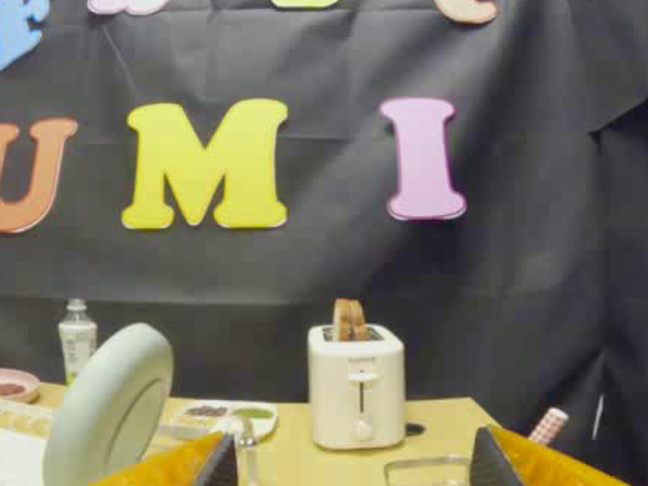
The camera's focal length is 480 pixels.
Seen from the camera, pixel (369,61) lies at a depth of 0.637 metres.
The depth of the small bottle at (79,338) is 0.367 metres.
Pixel (368,380) and the small bottle at (79,338) are 0.248 metres apart.
Pixel (368,380) has a depth from the camera of 0.325 metres.
